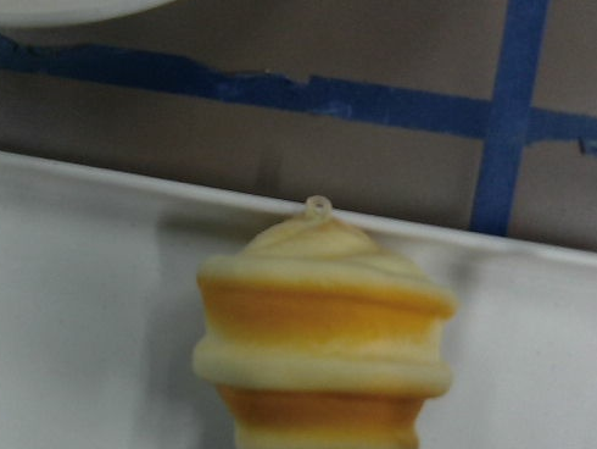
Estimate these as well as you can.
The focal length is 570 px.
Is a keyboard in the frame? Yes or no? No.
Do you have the bread in sight? Yes or no? Yes.
How far would I have to move to get from the spot at pixel column 84, row 190 to the spot at pixel column 395, row 143 in a straight line (inches)? A rough figure will do. Write numbers in words. Three inches.
